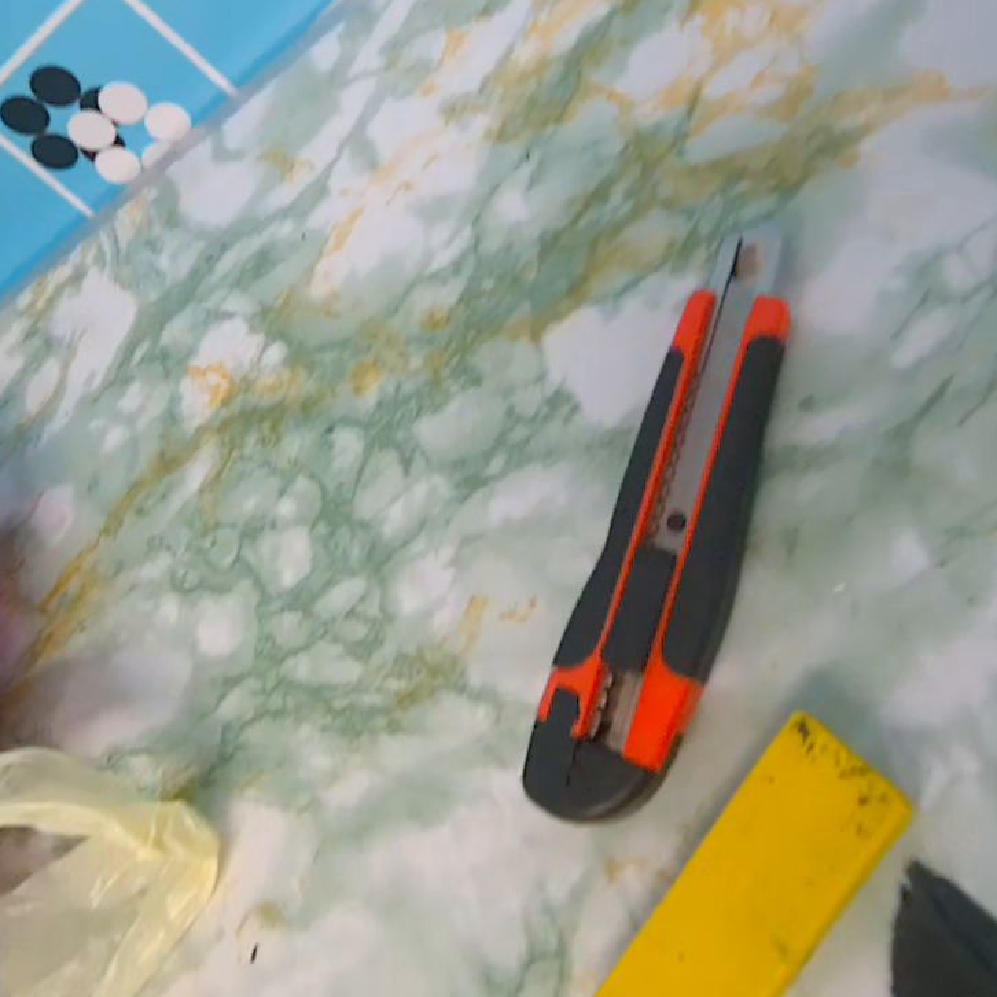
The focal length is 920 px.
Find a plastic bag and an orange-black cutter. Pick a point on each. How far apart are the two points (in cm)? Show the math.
Plastic bag: at (102, 909), depth: about 33.2 cm
Orange-black cutter: at (651, 617), depth: about 23.9 cm
Offset in the image plane: about 21.4 cm
Depth offset = 33.2 - 23.9 = 9.3 cm
Straight-line distance = sqrt(offset in the image plane^2 + depth offset^2) = sqrt(21.4^2 + 9.3^2) = 23.3 cm
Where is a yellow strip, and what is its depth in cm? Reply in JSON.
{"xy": [816, 817], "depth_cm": 20.7}
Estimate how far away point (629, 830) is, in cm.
24.4
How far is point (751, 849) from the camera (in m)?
0.213
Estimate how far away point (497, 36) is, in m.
0.367
